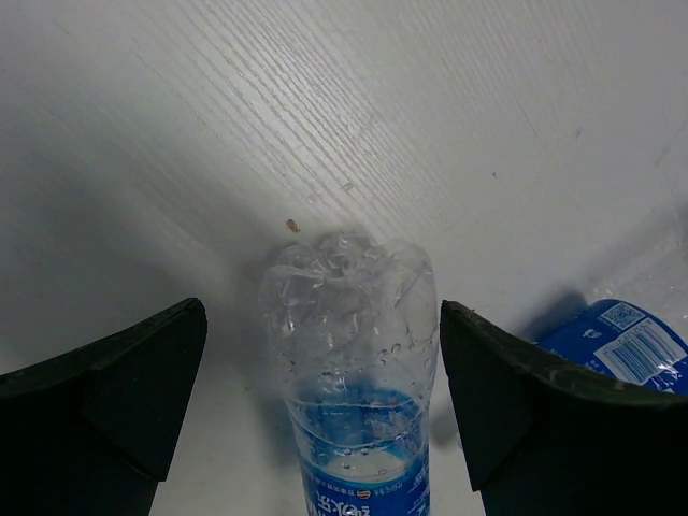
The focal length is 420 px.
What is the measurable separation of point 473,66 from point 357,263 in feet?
0.33

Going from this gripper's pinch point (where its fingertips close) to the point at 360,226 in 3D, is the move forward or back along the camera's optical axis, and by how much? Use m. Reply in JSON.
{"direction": "forward", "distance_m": 0.039}

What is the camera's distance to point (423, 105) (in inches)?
7.12

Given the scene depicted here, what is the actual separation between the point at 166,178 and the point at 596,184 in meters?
0.21

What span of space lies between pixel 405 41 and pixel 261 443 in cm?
19.3

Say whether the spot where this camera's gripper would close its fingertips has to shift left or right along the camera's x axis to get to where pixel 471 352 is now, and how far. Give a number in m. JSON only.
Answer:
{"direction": "right", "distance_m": 0.042}

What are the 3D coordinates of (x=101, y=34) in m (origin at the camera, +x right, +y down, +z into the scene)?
(-0.078, -0.076, 0.139)

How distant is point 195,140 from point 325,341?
93mm

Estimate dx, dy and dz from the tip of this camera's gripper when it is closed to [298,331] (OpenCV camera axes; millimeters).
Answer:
(-10, 13, 29)

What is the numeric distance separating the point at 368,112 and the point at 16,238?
140mm

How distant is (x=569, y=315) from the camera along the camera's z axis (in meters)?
0.25

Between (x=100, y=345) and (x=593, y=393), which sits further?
(x=100, y=345)

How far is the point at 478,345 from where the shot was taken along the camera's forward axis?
107 mm

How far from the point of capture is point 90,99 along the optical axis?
0.14 meters

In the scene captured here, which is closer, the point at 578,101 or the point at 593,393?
the point at 593,393

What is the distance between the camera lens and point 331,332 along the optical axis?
17.4 centimetres

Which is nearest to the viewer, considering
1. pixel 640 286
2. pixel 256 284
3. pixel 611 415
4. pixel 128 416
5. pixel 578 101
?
pixel 611 415

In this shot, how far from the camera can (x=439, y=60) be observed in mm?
177

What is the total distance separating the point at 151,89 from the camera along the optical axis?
0.15 meters

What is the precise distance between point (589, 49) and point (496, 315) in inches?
5.42

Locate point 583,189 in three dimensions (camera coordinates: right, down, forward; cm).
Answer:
(13.1, -3.8, 22.2)

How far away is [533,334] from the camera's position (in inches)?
9.53

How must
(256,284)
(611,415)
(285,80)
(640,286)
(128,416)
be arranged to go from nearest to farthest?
(611,415), (128,416), (285,80), (256,284), (640,286)

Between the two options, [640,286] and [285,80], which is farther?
[640,286]

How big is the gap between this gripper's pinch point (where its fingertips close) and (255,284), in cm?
4.3

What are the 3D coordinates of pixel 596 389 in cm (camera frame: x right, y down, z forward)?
(4.4, 2.2, 7.1)

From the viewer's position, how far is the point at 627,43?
20.4cm
